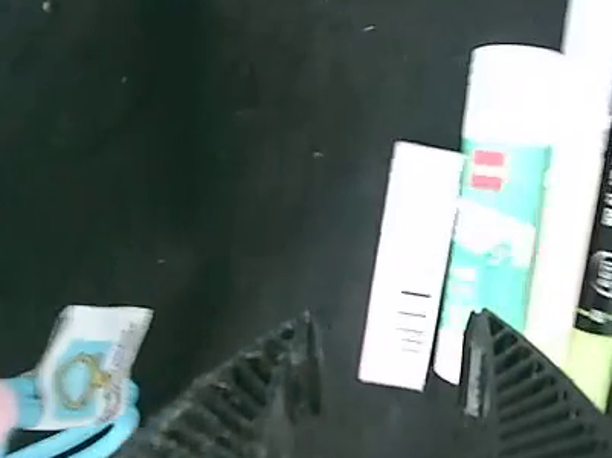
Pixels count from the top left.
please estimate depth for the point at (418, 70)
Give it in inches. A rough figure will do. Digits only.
7

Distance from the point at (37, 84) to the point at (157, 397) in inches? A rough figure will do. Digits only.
4

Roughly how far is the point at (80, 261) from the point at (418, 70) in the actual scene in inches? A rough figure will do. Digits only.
4

